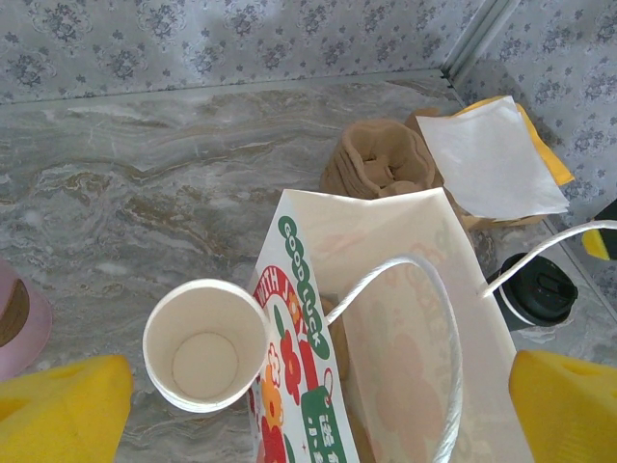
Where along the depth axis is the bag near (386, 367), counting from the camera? 13.3 in.
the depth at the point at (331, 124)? 24.9 in.
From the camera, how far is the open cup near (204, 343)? 14.3 in.
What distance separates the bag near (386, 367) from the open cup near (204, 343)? 6.8 in.
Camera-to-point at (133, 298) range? 16.6 in.
